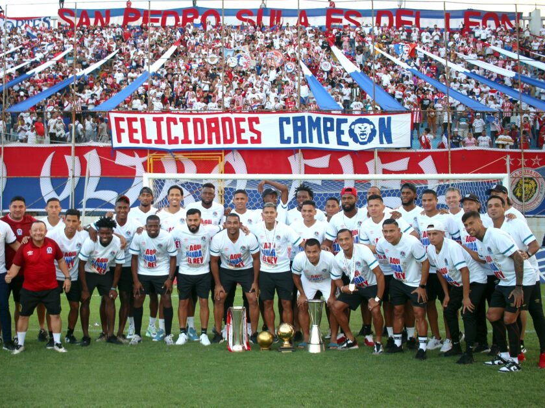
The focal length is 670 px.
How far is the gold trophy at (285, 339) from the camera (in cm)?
869.5
